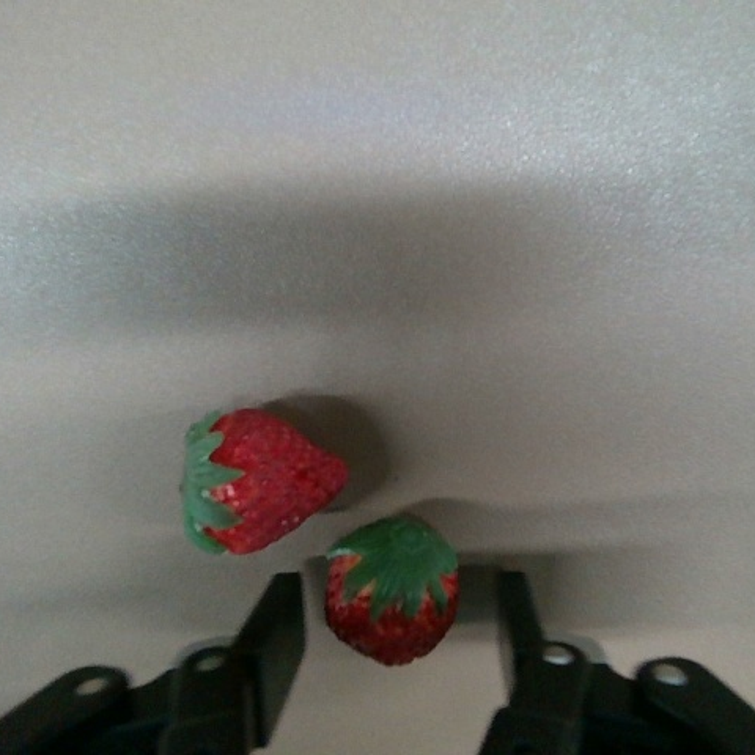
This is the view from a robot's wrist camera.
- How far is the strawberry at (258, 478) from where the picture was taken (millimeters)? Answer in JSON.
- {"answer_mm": 126}
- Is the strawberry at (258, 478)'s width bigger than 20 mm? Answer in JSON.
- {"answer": true}
